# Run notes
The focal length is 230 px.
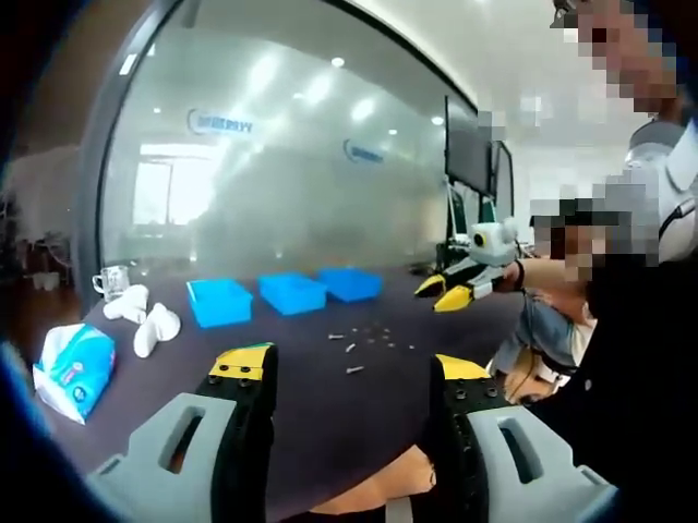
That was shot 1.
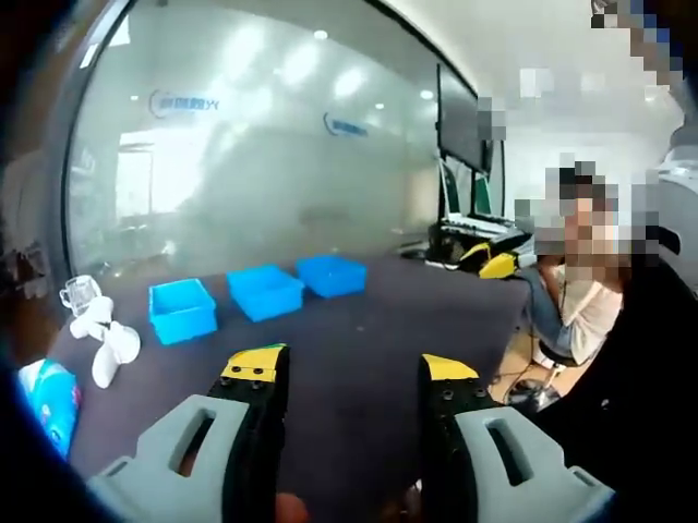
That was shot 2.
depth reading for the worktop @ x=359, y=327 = 398 mm
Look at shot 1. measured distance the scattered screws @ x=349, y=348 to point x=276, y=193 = 612 mm
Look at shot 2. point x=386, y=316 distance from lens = 440 mm
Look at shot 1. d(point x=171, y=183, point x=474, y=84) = 2615 mm
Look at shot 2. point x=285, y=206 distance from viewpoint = 748 mm
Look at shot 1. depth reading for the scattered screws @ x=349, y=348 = 348 mm
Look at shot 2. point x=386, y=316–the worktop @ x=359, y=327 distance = 69 mm
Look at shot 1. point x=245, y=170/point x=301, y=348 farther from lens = point x=245, y=170
